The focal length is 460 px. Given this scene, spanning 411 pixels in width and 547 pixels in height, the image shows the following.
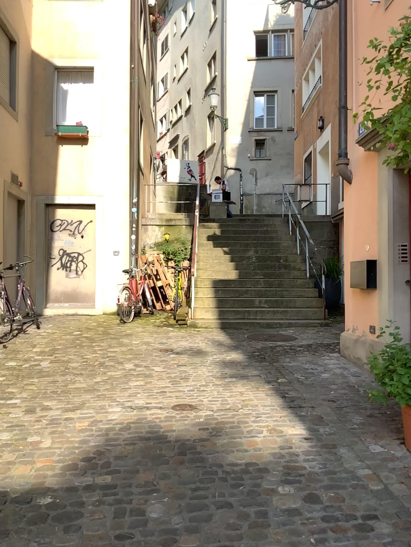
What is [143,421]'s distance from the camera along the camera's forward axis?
3.33 meters

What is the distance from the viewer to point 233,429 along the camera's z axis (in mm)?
3141

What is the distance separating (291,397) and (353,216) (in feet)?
7.07

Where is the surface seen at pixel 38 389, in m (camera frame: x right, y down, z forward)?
(-1.50, 1.05, 4.08)

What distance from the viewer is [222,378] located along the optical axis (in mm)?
4340

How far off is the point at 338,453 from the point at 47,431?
194cm

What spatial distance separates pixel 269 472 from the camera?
99.9 inches

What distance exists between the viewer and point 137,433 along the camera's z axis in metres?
3.10

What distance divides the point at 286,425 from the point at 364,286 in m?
2.03

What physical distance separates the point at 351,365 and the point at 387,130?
8.60 feet

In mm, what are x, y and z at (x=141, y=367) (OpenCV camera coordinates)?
(-677, 996, 4746)

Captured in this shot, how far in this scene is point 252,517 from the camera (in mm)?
2135

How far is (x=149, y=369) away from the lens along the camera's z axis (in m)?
4.66

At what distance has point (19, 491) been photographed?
95.0 inches

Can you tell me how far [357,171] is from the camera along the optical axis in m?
4.68

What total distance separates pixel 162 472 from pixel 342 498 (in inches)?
38.1

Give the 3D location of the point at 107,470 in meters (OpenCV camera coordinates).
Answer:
(-0.57, 1.13, 2.60)
